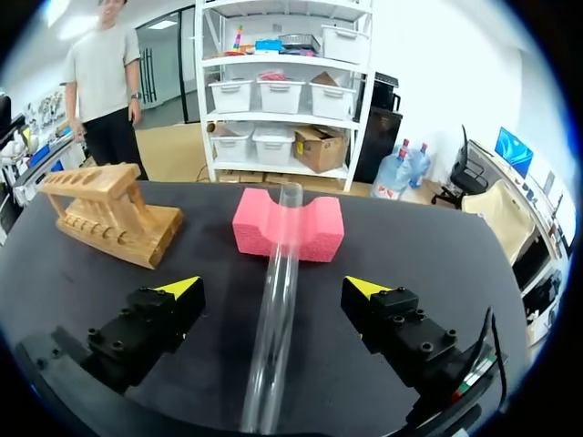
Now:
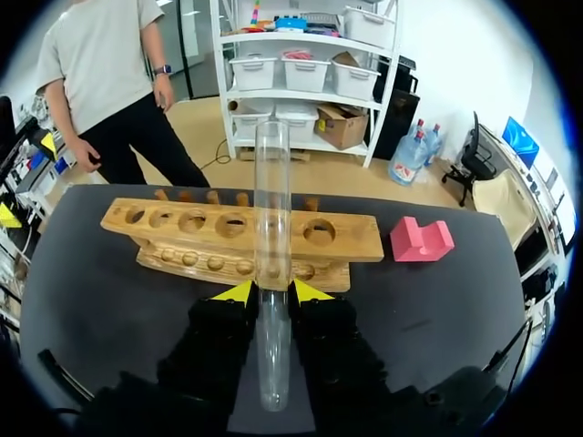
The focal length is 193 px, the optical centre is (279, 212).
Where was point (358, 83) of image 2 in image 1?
[333, 102]
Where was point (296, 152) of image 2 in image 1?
[274, 176]
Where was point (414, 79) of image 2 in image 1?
[396, 97]
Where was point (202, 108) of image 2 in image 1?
[194, 132]
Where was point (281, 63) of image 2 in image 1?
[256, 85]
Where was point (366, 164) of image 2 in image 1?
[347, 187]
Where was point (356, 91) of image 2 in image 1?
[332, 110]
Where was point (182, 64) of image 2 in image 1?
[179, 89]
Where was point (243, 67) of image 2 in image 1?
[221, 90]
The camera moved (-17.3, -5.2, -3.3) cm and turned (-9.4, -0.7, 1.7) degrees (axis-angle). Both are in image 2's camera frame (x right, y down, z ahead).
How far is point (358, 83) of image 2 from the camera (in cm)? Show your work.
Match in image 1: (333, 102)
Lens distortion: too large to triangulate
Depth ≈ 95.1 cm
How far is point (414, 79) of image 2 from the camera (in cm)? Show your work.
Match in image 1: (396, 97)
Lens distortion: too large to triangulate
Depth ≈ 101.0 cm
